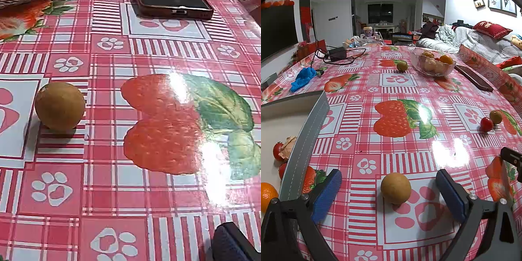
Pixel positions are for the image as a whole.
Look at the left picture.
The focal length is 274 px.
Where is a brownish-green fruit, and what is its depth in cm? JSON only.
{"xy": [61, 107], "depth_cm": 13.1}
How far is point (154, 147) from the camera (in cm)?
14.0
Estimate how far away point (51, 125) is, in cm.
13.6
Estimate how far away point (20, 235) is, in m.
0.112
